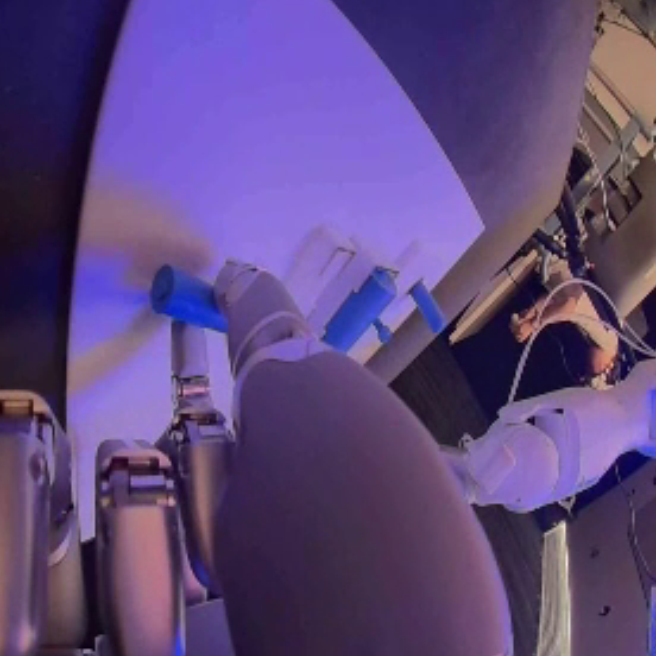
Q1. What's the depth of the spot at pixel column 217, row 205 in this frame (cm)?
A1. 10.8 cm

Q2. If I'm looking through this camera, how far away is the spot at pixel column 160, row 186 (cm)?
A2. 8.7 cm

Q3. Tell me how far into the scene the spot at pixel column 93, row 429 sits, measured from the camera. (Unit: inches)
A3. 5.3 in

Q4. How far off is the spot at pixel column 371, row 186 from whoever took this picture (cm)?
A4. 16.2 cm

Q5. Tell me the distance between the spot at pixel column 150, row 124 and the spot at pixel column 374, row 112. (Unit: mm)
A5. 90 mm

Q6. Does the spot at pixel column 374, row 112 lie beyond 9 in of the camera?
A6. nope

